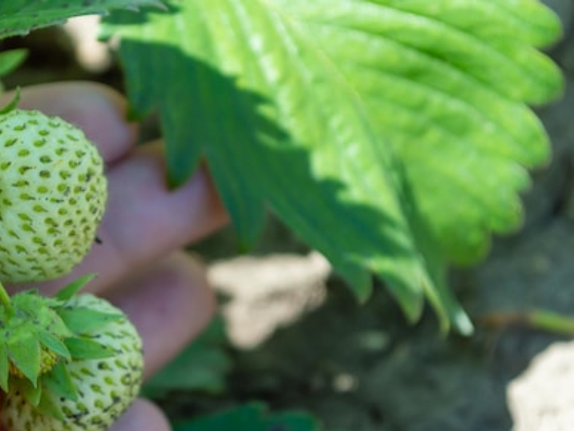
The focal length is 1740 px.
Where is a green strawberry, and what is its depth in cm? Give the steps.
Location: (34, 196)
Opposite edges: (31, 280), (36, 111)
Span in pixels = √((36 - 31)² + (280 - 111)²) = 169 px
True span ≈ 2.5 cm
Depth = focal length · true span / span in pixels = 1740 · 2.5 / 169 = 25.7 cm
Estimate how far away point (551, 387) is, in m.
0.348
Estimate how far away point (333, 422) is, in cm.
36.9
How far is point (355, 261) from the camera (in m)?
0.319
